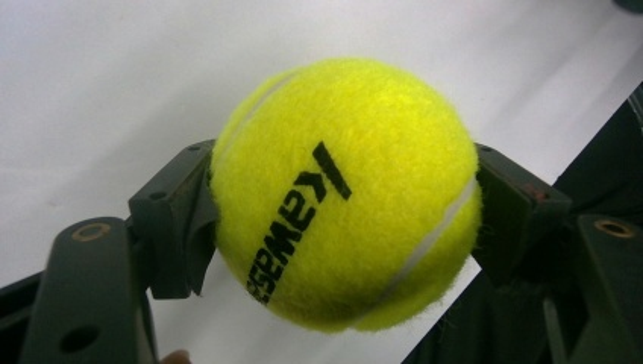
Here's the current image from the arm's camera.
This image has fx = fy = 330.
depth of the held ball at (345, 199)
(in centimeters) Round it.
5 cm.
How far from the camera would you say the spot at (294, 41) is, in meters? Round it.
0.14 m.
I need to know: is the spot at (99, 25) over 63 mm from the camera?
Yes.
